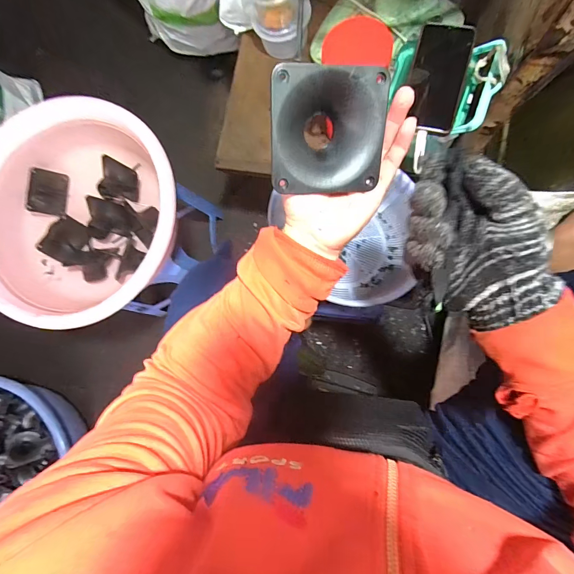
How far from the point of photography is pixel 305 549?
0.182 metres

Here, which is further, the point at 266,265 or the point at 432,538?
the point at 266,265

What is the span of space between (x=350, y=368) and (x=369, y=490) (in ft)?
2.884

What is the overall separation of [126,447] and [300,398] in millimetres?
863

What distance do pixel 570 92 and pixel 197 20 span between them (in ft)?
3.234

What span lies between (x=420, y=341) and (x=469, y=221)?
85.7 centimetres

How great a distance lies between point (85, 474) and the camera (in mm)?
192

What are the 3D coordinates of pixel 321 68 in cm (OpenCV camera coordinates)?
(2.6, -16.0, 25.0)

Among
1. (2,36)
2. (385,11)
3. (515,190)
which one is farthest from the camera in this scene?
(2,36)

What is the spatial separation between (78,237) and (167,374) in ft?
1.864

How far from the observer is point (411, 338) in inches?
42.16

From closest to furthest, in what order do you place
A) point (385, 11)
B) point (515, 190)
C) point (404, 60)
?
point (515, 190) < point (404, 60) < point (385, 11)

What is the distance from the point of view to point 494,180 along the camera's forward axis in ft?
0.798

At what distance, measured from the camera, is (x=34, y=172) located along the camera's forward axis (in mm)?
691

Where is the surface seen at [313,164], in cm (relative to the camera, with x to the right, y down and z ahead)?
(2.2, -10.2, 28.2)

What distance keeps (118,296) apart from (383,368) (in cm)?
80.4

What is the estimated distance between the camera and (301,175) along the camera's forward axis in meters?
0.281

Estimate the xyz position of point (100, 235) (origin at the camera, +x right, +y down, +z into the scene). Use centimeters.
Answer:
(-38.6, -10.7, 70.3)

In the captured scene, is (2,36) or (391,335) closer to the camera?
(391,335)

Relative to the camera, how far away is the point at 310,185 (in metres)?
0.285

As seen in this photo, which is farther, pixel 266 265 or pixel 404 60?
pixel 404 60

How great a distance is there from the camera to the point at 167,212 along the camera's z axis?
602mm

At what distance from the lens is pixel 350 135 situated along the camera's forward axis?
0.930ft
